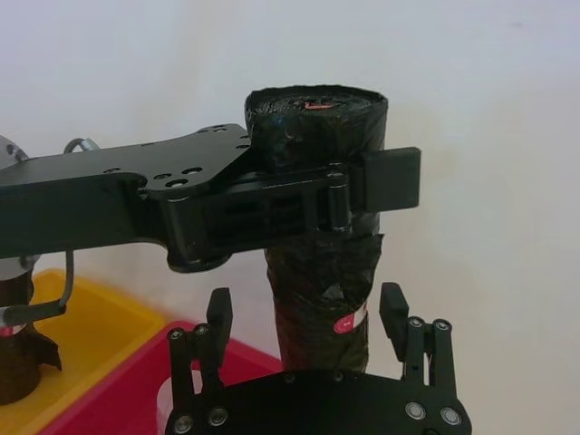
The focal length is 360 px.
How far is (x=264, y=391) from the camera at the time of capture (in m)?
0.106

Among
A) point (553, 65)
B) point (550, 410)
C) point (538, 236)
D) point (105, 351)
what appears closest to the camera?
point (553, 65)

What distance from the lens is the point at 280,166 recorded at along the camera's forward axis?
0.358 feet

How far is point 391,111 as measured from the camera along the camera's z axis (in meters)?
0.254

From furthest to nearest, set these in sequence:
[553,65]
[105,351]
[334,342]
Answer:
[105,351] > [553,65] > [334,342]

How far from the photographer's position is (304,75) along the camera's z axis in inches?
10.58

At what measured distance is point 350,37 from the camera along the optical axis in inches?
9.85

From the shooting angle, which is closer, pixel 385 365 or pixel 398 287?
pixel 398 287

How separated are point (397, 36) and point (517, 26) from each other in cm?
7.0

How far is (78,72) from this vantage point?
1.149 feet

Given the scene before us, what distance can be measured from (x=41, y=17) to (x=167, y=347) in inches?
13.75

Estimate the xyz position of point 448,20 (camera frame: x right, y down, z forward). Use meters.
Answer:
(0.102, -0.126, 0.226)

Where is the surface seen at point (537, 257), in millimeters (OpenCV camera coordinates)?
(173, 28, 244)

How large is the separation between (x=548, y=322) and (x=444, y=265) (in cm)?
8.0

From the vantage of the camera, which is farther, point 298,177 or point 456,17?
point 456,17

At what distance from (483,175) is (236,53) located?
0.206 metres

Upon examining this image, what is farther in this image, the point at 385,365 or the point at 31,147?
the point at 31,147

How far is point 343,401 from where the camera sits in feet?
0.332

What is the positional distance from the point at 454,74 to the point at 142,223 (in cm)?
22.0

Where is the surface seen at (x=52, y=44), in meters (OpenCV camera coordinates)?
(-0.234, -0.172, 0.351)

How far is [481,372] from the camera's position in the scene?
0.935 feet

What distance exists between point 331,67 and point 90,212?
0.208 meters

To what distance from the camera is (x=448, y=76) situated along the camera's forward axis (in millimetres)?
235
